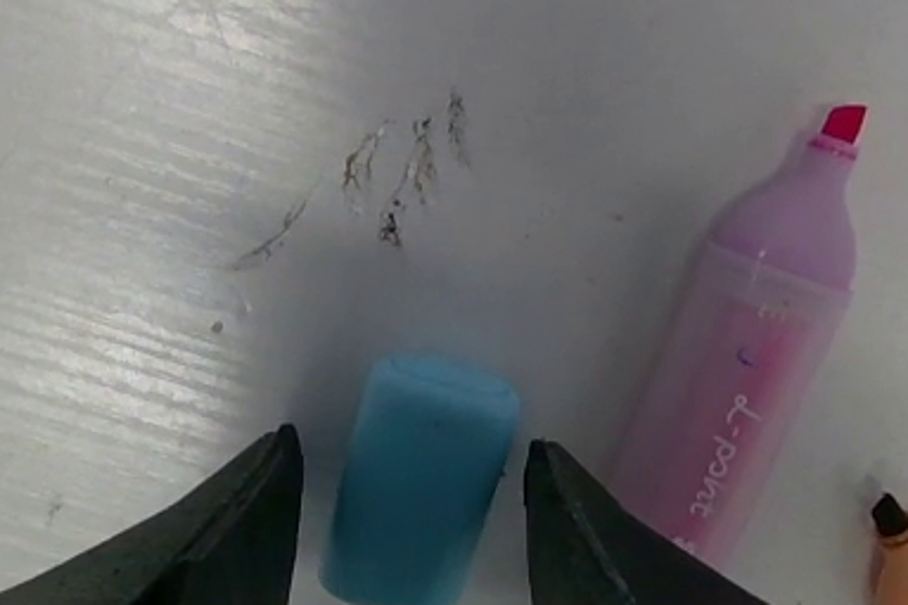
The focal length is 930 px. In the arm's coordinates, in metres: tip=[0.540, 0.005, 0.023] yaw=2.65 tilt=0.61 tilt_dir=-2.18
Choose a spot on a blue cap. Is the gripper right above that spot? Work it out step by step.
Blue cap: at (435, 430)
Spot straight below the gripper: (412, 457)
Offset right in the picture ≈ 0.004 m
Offset up in the picture ≈ 0.007 m
Picture right, in the arm's axes = (cos(yaw), sin(yaw)) = (cos(2.65), sin(2.65)) = (-0.882, 0.472)
Picture up, in the arm's axes = (-sin(yaw), cos(yaw)) = (-0.472, -0.882)
Move = offset right * picture right + offset up * picture up = 0.004 * (-0.882, 0.472) + 0.007 * (-0.472, -0.882) = (-0.007, -0.004) m
New position = tip + move = (0.540, 0.005) + (-0.007, -0.004) = (0.533, 0.001) m
Length of the move = sqrt((-0.007)^2 + (-0.004)^2) = 0.008 m
Lined up (within 0.02 m)? 0.008 < 0.02, so yes
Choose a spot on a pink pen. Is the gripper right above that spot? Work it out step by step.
Pink pen: at (771, 283)
Spot straight below the gripper: (412, 457)
Offset right in the picture ≈ 0.053 m
Offset up in the picture ≈ 0.030 m
Picture right, in the arm's axes = (cos(yaw), sin(yaw)) = (cos(2.65), sin(2.65)) = (-0.882, 0.472)
Picture up, in the arm's axes = (-sin(yaw), cos(yaw)) = (-0.472, -0.882)
Move = offset right * picture right + offset up * picture up = 0.053 * (-0.882, 0.472) + 0.030 * (-0.472, -0.882) = (-0.061, -0.001) m
New position = tip + move = (0.540, 0.005) + (-0.061, -0.001) = (0.479, 0.004) m
Length of the move = sqrt((-0.061)^2 + (-0.001)^2) = 0.061 m
Lined up (within 0.02 m)? 0.061 >= 0.02, so no
